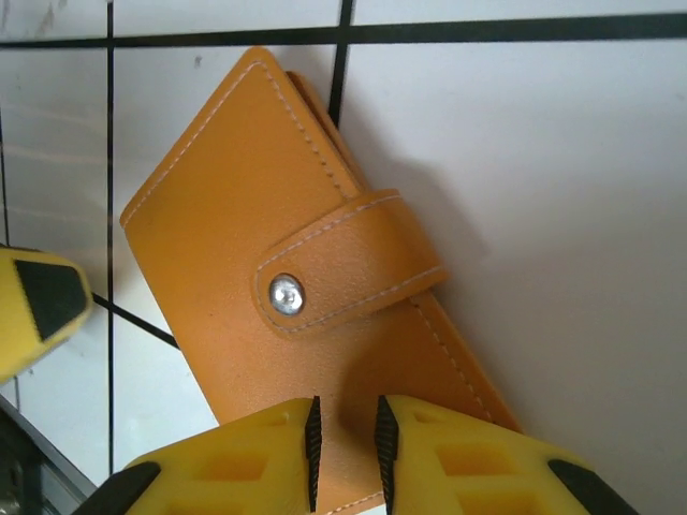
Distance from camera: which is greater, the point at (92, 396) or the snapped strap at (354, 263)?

the point at (92, 396)

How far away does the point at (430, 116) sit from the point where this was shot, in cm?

9 centimeters

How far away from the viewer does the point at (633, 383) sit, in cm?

8 centimeters

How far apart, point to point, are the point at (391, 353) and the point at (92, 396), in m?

0.17 meters

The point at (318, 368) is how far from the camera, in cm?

10 centimeters

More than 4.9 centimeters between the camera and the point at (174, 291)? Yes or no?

yes

